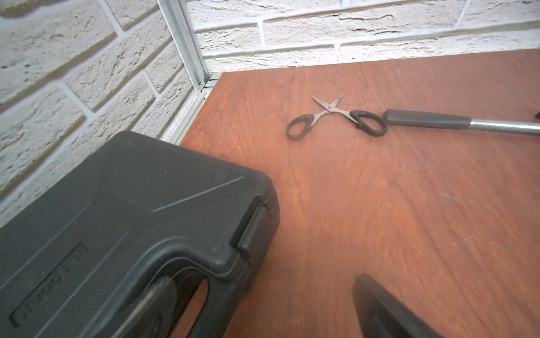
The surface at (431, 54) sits 35.4 centimeters from the camera.
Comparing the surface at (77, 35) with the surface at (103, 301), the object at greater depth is the surface at (77, 35).
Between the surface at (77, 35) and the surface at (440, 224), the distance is 41.6 centimeters.
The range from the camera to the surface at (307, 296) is 14.4 centimeters.
